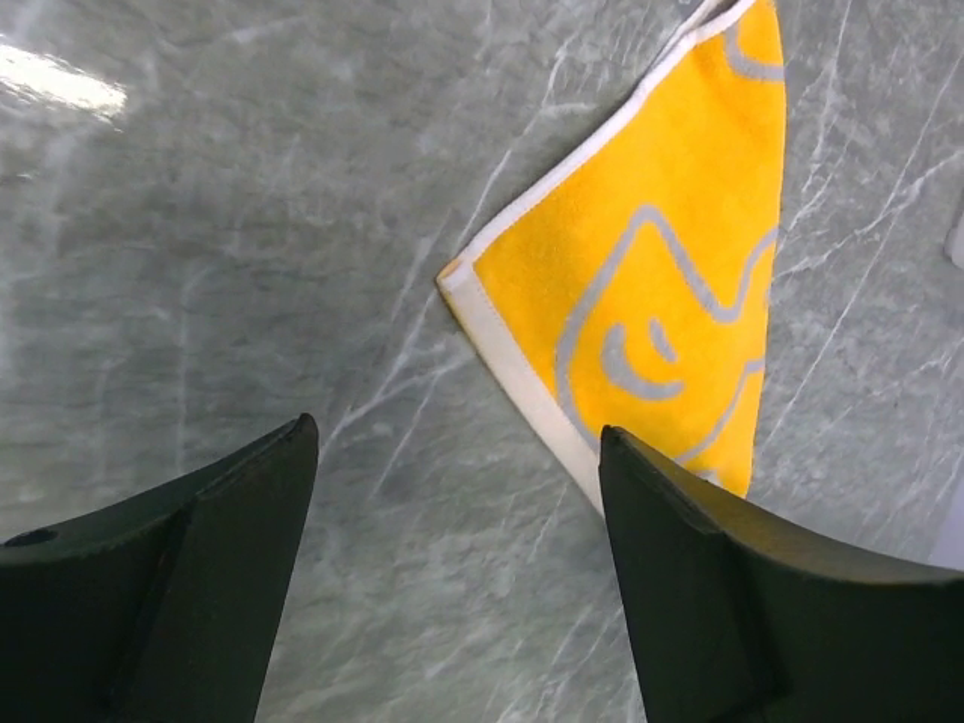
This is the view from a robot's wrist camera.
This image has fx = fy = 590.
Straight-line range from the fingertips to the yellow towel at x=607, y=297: 140 millimetres.
